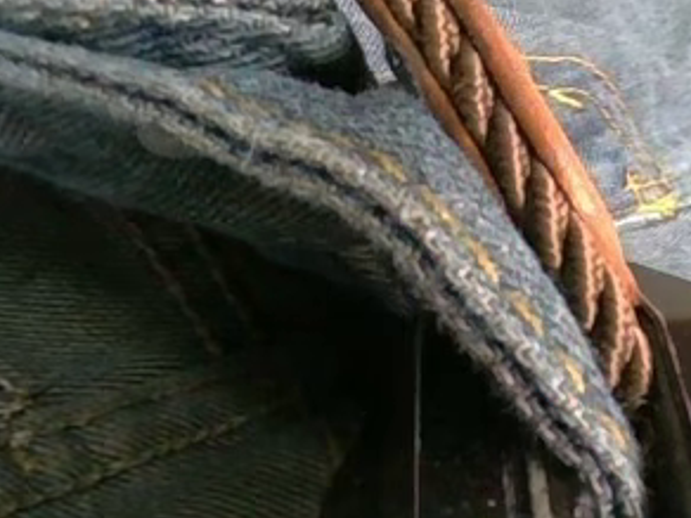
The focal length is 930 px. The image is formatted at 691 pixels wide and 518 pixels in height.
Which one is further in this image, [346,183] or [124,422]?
[124,422]

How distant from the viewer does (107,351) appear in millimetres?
102

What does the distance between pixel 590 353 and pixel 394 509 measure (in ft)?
0.061

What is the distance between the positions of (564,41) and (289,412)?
0.496 feet

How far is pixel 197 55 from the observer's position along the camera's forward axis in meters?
0.075

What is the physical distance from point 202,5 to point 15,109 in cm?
1.6

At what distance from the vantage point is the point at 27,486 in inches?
3.61

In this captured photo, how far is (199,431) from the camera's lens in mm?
101

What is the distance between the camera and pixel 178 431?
3.94 inches

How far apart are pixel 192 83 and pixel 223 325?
0.143ft

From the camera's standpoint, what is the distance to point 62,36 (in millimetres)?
72

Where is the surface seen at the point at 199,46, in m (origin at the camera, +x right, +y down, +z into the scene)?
(-0.011, -0.016, 0.074)

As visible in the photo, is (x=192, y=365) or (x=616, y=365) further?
(x=192, y=365)

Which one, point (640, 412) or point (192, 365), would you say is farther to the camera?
point (192, 365)

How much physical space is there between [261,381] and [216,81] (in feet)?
0.146

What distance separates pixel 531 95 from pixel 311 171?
0.018 meters

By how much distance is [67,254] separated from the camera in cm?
10.4

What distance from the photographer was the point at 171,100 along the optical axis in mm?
68

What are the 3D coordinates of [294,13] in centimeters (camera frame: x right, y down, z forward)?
(-0.4, -1.9, 7.7)

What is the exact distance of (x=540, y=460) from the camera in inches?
2.49

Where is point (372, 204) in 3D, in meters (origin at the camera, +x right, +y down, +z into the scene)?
(0.002, -0.004, 0.064)
